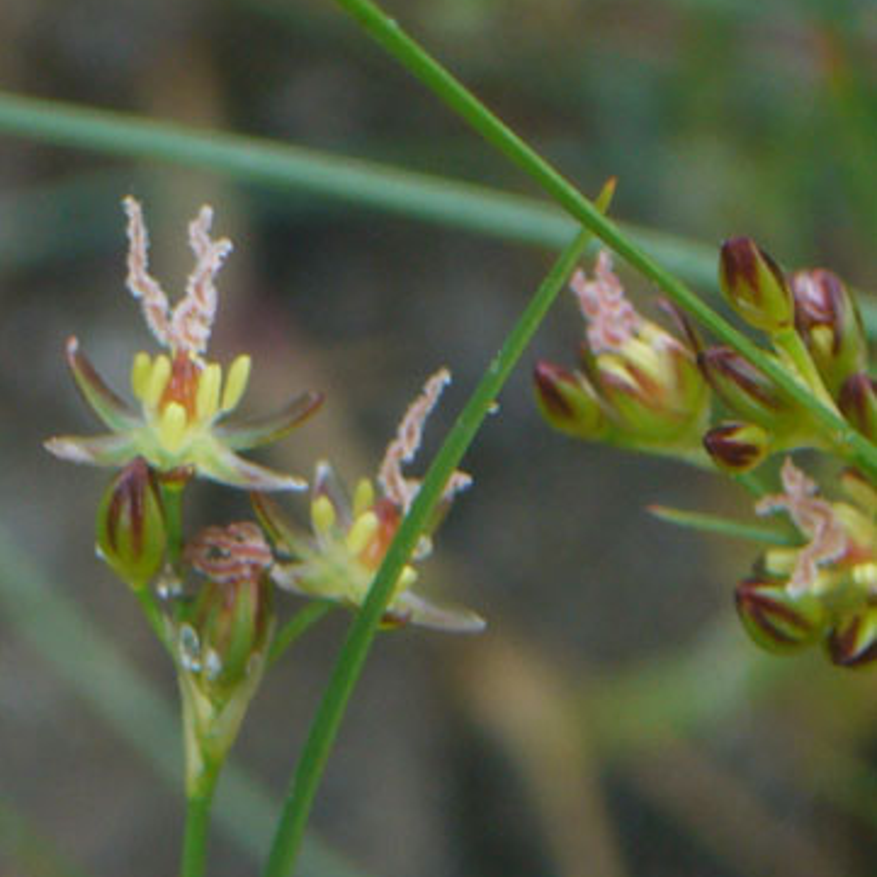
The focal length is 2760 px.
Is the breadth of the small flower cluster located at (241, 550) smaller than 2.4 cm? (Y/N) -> Y
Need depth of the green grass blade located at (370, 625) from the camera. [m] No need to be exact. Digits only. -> 0.07
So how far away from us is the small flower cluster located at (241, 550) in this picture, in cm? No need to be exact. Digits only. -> 7
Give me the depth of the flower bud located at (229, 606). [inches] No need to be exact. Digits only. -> 3
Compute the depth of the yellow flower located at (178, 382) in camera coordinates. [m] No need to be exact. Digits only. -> 0.07
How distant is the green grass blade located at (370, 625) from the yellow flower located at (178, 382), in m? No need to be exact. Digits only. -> 0.01
